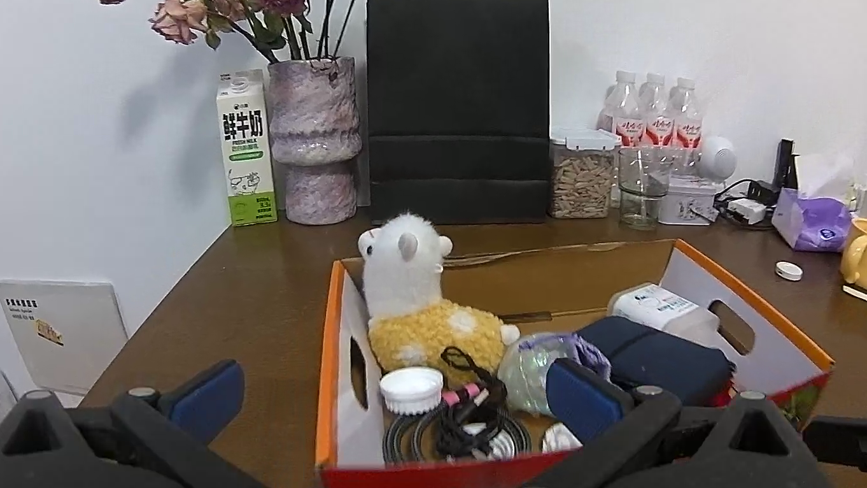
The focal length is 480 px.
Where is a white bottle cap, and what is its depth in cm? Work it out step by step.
Position in the image: (408, 390)
Opposite edges: (380, 390), (442, 390)
Size in pixels = 442 − 380 = 62 px
True size ≈ 3.9 cm
Distance = focal length × true size ÷ size in pixels = 480 × 3.9 ÷ 62 = 30.2 cm
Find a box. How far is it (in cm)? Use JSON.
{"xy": [242, 90], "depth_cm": 64.7}
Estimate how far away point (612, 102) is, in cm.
69.8
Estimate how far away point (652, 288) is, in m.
0.383
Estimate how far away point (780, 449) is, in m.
0.062
